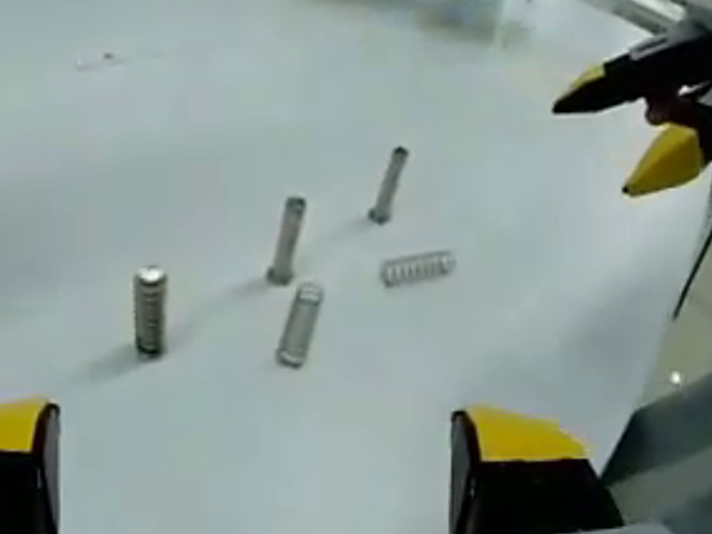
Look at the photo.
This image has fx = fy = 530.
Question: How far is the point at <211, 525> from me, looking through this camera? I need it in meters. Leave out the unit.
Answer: 0.205

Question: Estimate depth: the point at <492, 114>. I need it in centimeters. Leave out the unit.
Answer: 59.9

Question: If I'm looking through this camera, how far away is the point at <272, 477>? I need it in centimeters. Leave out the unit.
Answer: 23.0

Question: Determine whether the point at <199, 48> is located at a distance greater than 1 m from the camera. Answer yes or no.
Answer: No.

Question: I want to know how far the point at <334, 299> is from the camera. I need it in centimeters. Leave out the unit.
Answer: 32.4

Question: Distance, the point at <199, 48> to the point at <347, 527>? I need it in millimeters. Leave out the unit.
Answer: 542

